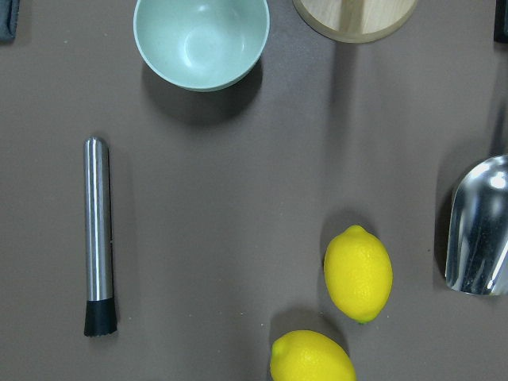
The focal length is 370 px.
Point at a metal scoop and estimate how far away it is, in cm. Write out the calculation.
Position in the image: (477, 261)
Edges: (476, 165), (476, 294)
Apparent size = 294 - 165 = 129 px
True size ≈ 13.4 cm
Distance from the camera = focal length * true size / apparent size = 370 * 13.4 / 129 = 38.4 cm
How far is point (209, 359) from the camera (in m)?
0.391
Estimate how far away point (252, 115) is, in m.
0.410
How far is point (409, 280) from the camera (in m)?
0.393
